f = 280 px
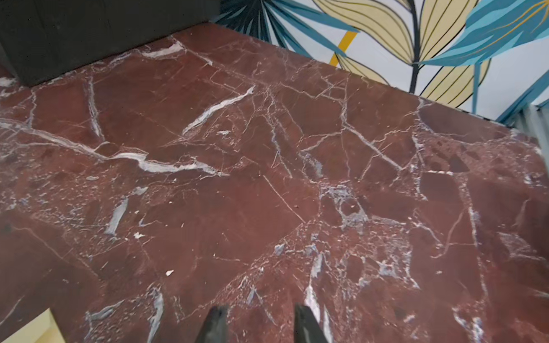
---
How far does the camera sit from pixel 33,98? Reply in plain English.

The z-distance from the camera to pixel 33,98 is 30 cm.

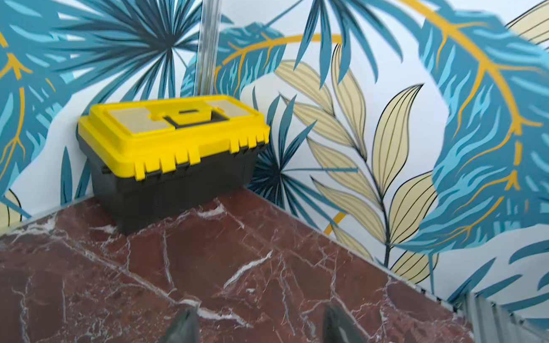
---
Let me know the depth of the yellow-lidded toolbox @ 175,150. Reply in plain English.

The photo places the yellow-lidded toolbox @ 175,150 at a depth of 47 cm.

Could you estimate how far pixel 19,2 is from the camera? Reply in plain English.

Seen from the camera, pixel 19,2 lies at a depth of 37 cm.

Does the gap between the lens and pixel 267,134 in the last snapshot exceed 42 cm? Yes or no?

Yes.

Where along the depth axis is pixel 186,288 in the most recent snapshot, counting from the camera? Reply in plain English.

The range from the camera to pixel 186,288 in the most recent snapshot is 45 cm.

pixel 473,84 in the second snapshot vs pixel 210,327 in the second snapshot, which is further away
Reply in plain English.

Given pixel 473,84 in the second snapshot and pixel 210,327 in the second snapshot, the farther one from the lens is pixel 473,84 in the second snapshot.

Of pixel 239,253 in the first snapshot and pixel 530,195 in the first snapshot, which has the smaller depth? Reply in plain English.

Depth-wise, of pixel 239,253 in the first snapshot and pixel 530,195 in the first snapshot, the nearer is pixel 239,253 in the first snapshot.

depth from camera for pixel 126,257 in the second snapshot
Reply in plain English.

From the lens, pixel 126,257 in the second snapshot is about 46 cm away.

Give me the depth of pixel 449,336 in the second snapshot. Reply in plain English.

Seen from the camera, pixel 449,336 in the second snapshot lies at a depth of 51 cm.

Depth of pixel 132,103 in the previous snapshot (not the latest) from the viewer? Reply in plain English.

In camera coordinates, pixel 132,103 in the previous snapshot (not the latest) has a depth of 32 cm.

